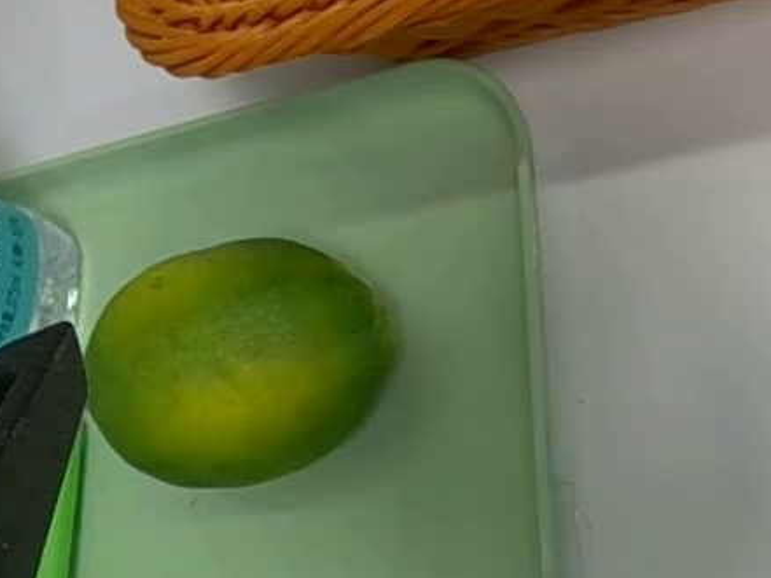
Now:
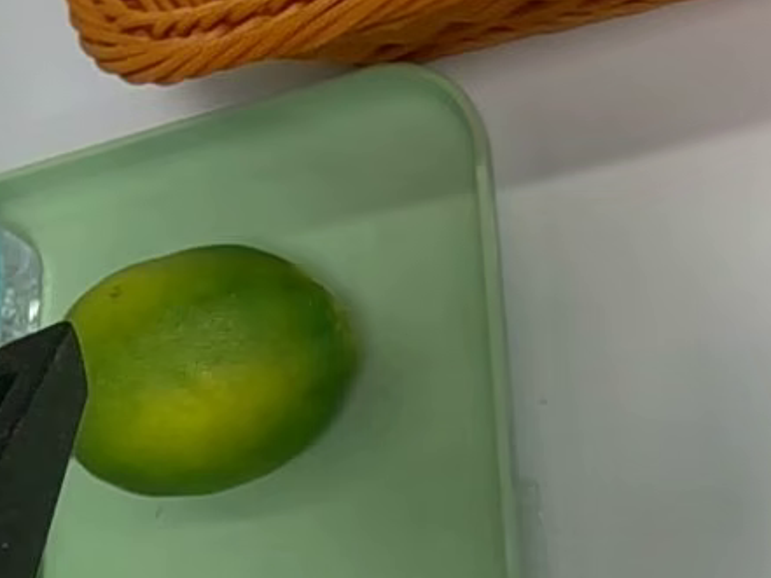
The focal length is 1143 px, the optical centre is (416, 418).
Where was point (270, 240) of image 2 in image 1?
[310, 233]
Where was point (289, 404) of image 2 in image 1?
[326, 398]
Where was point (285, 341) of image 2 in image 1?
[324, 335]
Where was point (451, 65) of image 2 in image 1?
[494, 61]
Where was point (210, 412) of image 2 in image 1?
[249, 406]
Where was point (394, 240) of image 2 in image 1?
[433, 236]
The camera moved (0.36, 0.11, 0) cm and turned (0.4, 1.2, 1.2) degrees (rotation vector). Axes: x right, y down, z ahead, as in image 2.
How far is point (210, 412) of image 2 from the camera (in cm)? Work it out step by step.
Match in image 1: (249, 406)
Lens distortion: small
Corrected for the turn = (249, 406) rotated by (-0.4, -1.2, -1.2) degrees = (224, 418)
Parallax in x = 224 − 210 = 14 px
Pixels from centre = 224 − 416 = -192 px
Depth = (focal length × move right − pixels from centre × move ahead) ÷ parallax = (1143 × 0.36 − (-192) × 0) ÷ 14 = (411.48 − 0) ÷ 14 = 411.48 ÷ 14 = 29.4 cm
